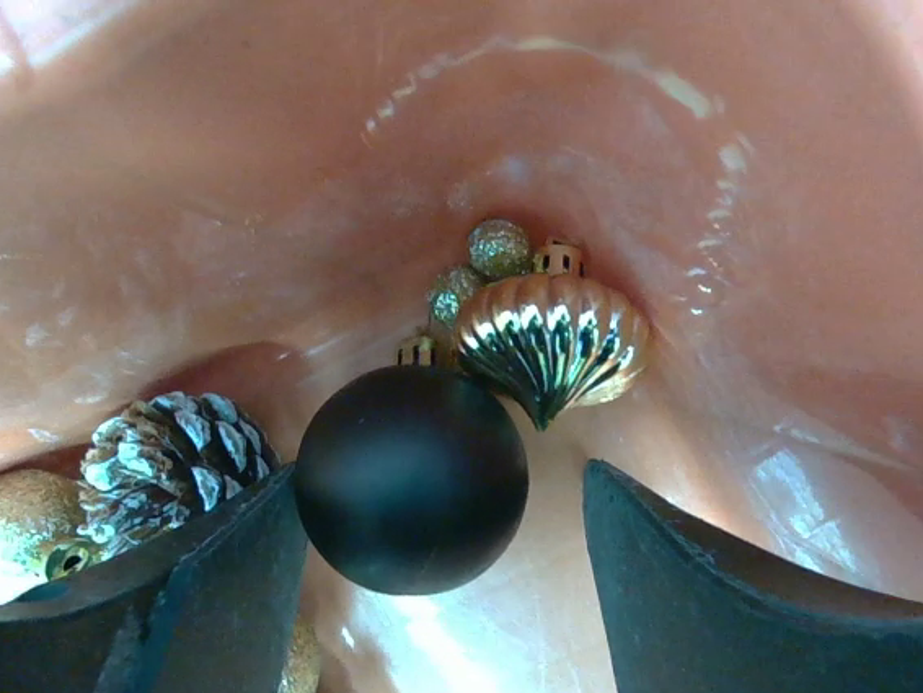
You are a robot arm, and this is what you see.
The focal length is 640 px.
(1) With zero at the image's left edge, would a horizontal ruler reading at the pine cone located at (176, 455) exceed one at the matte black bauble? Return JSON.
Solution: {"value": "no"}
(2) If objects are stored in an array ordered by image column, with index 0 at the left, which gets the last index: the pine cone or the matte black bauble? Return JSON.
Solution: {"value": "the matte black bauble"}
